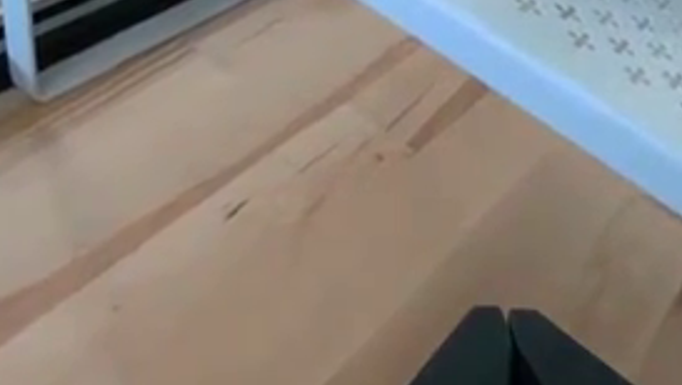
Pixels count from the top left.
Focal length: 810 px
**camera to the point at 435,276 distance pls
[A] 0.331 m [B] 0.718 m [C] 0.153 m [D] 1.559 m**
A

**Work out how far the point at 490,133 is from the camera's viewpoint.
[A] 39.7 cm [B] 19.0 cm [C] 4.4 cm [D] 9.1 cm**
A

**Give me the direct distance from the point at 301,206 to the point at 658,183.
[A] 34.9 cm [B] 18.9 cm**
B

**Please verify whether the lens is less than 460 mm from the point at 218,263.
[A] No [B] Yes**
B

